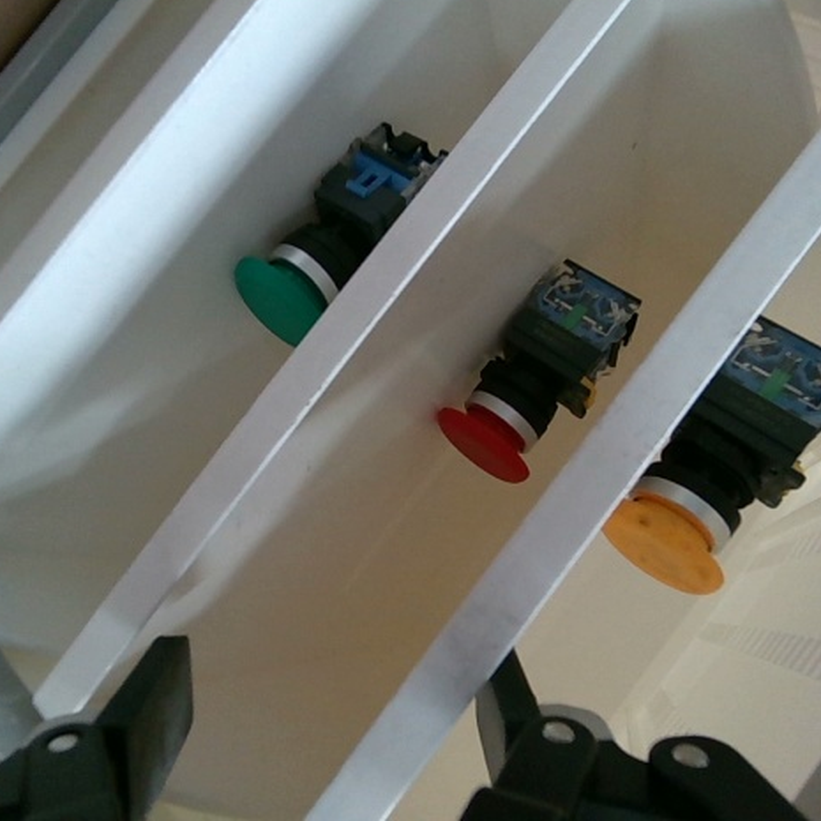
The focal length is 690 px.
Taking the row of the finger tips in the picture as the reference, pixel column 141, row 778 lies below it.
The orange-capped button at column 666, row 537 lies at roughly 19.2 cm from the camera.
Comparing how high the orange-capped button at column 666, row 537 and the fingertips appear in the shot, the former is higher.
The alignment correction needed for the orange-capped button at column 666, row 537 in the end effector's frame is 9.2 cm right and 2.2 cm up.
